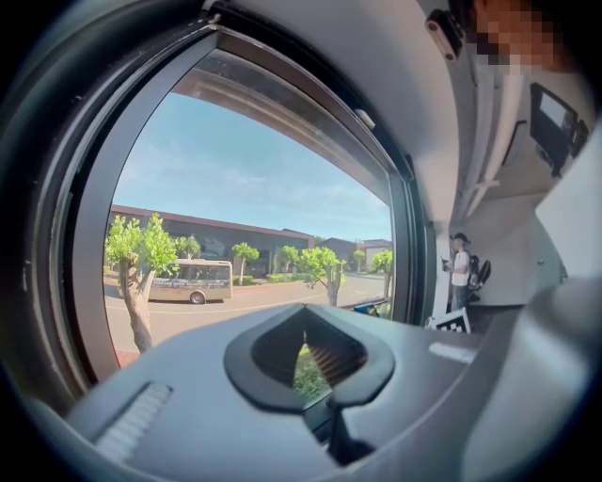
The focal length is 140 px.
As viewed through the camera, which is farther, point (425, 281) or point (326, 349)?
point (425, 281)

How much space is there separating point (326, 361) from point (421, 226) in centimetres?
63.7

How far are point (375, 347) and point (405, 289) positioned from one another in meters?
0.59

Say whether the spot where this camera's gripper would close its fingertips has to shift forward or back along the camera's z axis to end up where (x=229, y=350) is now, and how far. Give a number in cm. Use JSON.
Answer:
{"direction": "back", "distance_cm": 6.1}

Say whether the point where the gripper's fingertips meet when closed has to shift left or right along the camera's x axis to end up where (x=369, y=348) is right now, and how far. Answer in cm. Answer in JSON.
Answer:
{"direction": "right", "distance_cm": 2.3}

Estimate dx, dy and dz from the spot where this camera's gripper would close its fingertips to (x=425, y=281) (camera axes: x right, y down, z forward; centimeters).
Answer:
(49.9, 12.4, 34.6)

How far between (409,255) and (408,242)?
5.3 cm

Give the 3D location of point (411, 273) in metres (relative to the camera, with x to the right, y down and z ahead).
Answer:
(0.435, 0.138, 0.469)

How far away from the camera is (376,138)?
0.32 metres

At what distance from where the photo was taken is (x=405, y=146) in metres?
0.47

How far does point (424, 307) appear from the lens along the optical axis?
0.45m

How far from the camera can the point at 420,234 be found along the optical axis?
0.48m

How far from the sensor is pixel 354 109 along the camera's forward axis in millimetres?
246

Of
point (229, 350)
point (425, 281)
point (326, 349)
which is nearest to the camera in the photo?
point (229, 350)

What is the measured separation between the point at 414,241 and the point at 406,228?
61 millimetres

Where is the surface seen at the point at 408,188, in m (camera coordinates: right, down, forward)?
(0.461, -0.213, 0.505)

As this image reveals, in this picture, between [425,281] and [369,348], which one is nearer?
[369,348]

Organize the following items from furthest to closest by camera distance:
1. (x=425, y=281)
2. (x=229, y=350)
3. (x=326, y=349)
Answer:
(x=425, y=281) → (x=326, y=349) → (x=229, y=350)

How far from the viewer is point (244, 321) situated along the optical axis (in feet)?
0.25

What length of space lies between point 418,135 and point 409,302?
0.67 meters

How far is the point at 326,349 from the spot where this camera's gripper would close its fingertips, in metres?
0.04

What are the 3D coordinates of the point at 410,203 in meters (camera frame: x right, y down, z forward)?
(0.454, -0.144, 0.496)

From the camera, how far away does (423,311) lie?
444 mm

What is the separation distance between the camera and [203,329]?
0.199 feet

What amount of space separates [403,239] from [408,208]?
0.13 metres

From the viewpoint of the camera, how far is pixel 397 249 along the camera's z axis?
0.53 m

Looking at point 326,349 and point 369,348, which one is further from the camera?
point 326,349
